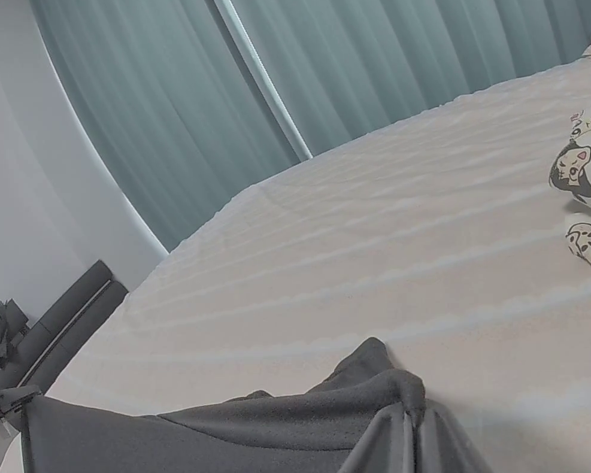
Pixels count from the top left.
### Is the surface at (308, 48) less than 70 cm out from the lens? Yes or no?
No.

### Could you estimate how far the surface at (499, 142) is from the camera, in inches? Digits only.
16.2

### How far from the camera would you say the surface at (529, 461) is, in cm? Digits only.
9.6

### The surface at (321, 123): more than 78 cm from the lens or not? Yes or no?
Yes.

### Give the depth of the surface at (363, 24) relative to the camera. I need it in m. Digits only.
1.188

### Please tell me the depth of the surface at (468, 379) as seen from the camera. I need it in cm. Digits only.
15.5

